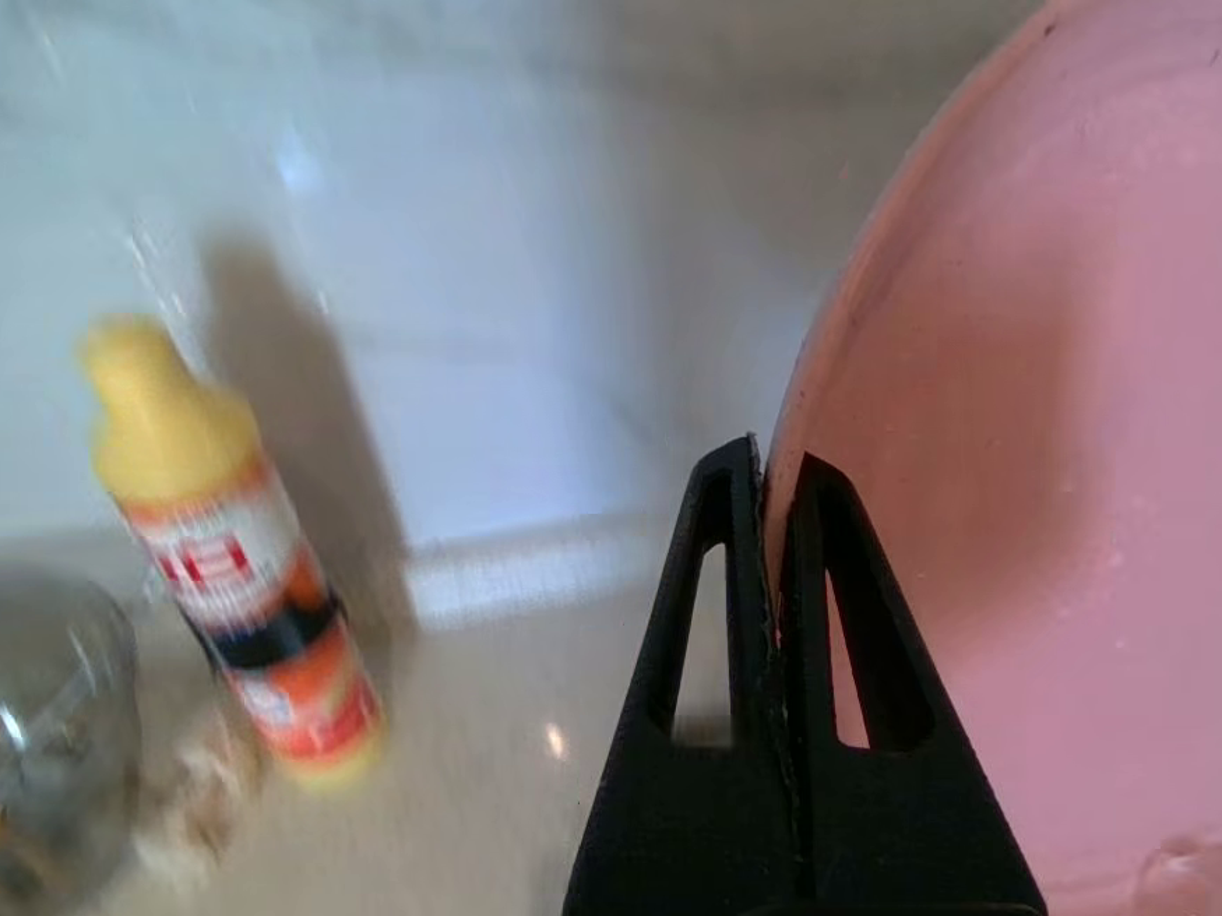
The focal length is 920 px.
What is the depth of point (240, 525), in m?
0.332
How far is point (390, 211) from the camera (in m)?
0.380
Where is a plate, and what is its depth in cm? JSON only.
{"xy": [1173, 489], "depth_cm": 18.1}
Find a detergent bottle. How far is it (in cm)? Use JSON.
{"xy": [224, 560], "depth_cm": 33.5}
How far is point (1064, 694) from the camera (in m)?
0.186
